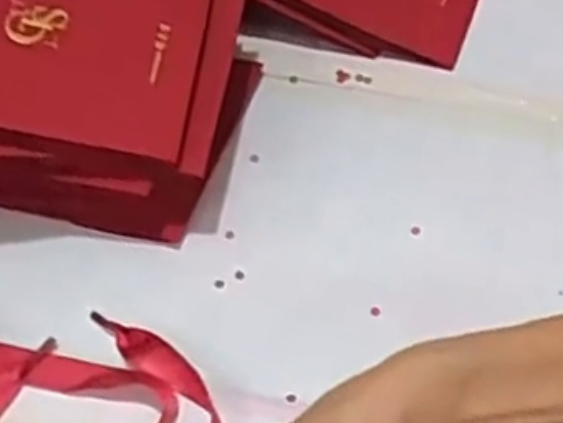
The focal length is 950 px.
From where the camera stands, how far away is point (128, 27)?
0.546 metres

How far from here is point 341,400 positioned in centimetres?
37.2

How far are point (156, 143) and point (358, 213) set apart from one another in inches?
4.73

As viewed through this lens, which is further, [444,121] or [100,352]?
[444,121]

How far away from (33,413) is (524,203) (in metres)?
0.287

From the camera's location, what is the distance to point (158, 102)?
1.718ft

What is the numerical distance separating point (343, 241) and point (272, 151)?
0.079 meters

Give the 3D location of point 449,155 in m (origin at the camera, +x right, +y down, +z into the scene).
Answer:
(0.099, -0.033, 0.558)

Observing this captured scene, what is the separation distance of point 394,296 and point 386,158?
0.089 m

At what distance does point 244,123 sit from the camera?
0.595 m

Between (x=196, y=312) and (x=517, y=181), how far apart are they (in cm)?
19.7

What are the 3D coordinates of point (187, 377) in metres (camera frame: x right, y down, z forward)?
(-0.047, 0.084, 0.491)

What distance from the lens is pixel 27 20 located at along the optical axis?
0.530m

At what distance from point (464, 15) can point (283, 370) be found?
0.864 feet

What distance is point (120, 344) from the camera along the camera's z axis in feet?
1.687

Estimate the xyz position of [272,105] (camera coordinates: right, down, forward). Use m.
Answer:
(-0.006, -0.067, 0.603)

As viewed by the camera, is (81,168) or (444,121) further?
(444,121)

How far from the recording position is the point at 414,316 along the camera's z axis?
0.515m

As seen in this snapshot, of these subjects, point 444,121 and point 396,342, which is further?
point 444,121

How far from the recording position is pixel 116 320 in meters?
0.527

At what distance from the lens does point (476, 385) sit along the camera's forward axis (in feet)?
1.209
